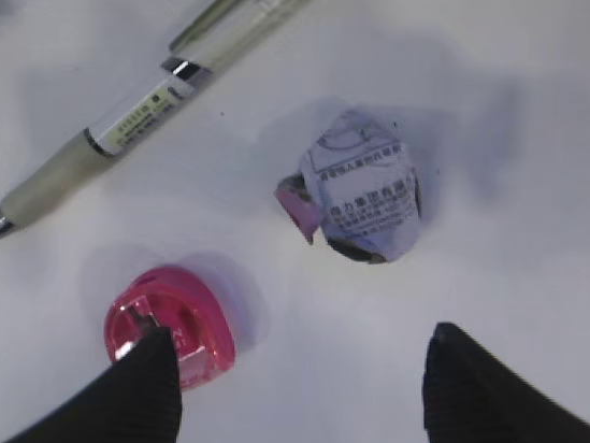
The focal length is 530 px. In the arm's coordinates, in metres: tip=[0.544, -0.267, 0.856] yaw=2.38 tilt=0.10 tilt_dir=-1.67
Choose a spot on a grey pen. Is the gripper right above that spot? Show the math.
Grey pen: at (120, 132)
Where the gripper would land: (306, 244)
Error right in the picture: about -0.056 m
Error up in the picture: about 0.037 m
Picture right, in the arm's axes = (cos(yaw), sin(yaw)) = (cos(2.38), sin(2.38)) = (-0.724, 0.690)
Picture up, in the arm's axes = (-sin(yaw), cos(yaw)) = (-0.690, -0.724)
Move = error right * picture right + error up * picture up = -0.056 * (-0.724, 0.690) + 0.037 * (-0.690, -0.724) = (0.015, -0.065) m
Goal = tip + move = (0.544, -0.267) + (0.015, -0.065) = (0.559, -0.332) m
Length of the move = sqrt(0.015^2 + (-0.065)^2) = 0.067 m
Lined up (within 0.02 m)? 0.067 >= 0.02, so no
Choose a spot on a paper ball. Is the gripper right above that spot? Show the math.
Paper ball: at (364, 202)
Where the gripper would land: (306, 244)
Error right in the picture: about 0.017 m
Error up in the picture: about 0.021 m
Picture right, in the arm's axes = (cos(yaw), sin(yaw)) = (cos(2.38), sin(2.38)) = (-0.724, 0.690)
Picture up, in the arm's axes = (-sin(yaw), cos(yaw)) = (-0.690, -0.724)
Move = error right * picture right + error up * picture up = 0.017 * (-0.724, 0.690) + 0.021 * (-0.690, -0.724) = (-0.027, -0.003) m
Goal = tip + move = (0.544, -0.267) + (-0.027, -0.003) = (0.517, -0.270) m
Length of the move = sqrt((-0.027)^2 + (-0.003)^2) = 0.027 m
Lined up (within 0.02 m)? 0.027 >= 0.02, so no
